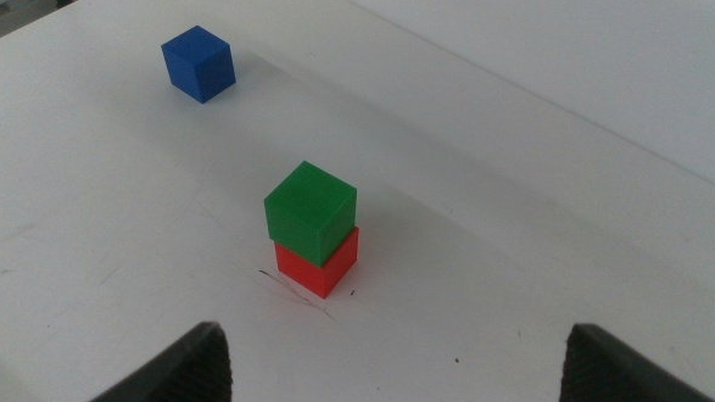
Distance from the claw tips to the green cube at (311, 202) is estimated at 29.6 cm.
